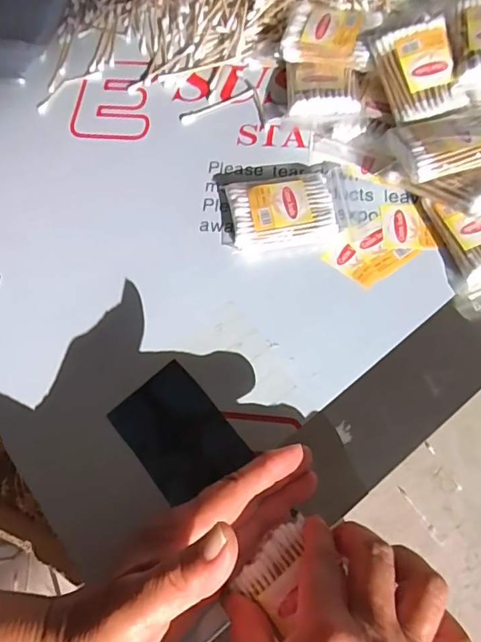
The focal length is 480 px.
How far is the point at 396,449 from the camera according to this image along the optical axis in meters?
0.306

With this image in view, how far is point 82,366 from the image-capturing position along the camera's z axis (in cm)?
33.3

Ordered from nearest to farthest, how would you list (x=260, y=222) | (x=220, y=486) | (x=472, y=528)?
(x=220, y=486), (x=260, y=222), (x=472, y=528)

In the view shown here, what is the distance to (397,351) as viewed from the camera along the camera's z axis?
1.084 feet

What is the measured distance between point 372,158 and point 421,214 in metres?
0.060

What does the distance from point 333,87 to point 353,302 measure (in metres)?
0.175

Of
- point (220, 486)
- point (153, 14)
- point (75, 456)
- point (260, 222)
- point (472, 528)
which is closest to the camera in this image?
point (220, 486)

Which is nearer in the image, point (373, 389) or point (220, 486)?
point (220, 486)

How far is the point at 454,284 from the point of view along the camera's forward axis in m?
0.348

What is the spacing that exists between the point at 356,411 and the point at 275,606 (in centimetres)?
12.5

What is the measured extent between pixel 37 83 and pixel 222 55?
0.561 ft

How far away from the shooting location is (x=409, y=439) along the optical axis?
12.11 inches

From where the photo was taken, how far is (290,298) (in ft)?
1.148

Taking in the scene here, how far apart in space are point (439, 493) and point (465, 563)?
0.096 m

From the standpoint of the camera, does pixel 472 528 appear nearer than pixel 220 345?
No

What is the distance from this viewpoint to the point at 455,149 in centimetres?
33.4

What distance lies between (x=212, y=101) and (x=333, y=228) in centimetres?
16.6

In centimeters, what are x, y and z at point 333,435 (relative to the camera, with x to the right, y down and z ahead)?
(6.0, 7.5, 31.2)

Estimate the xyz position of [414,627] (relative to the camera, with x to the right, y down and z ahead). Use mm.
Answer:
(80, 140, 221)

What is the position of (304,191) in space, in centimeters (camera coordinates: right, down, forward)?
(4.8, -9.7, 36.0)

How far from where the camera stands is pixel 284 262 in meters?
0.362

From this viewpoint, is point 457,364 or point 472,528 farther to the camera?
point 472,528

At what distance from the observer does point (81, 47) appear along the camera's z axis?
44.6cm
